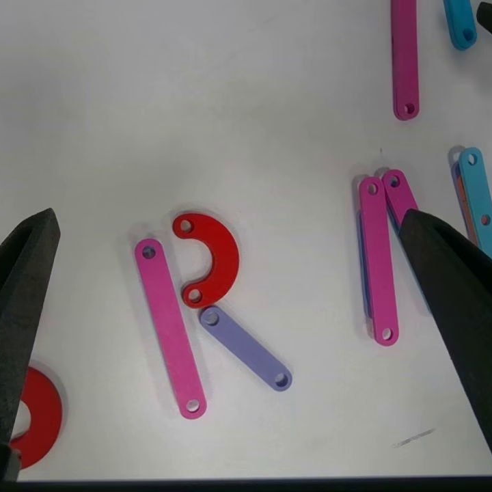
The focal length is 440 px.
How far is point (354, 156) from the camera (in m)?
0.345
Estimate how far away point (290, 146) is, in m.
0.336
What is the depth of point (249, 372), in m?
0.329
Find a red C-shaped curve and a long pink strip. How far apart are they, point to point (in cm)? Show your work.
Red C-shaped curve: at (195, 226), depth: about 31.8 cm
Long pink strip: at (371, 192), depth: about 34.1 cm
Offset in the image plane: about 13.9 cm
Depth offset = 34.1 - 31.8 = 2.3 cm
Straight-line distance = sqrt(offset in the image plane^2 + depth offset^2) = sqrt(13.9^2 + 2.3^2) = 14.1 cm
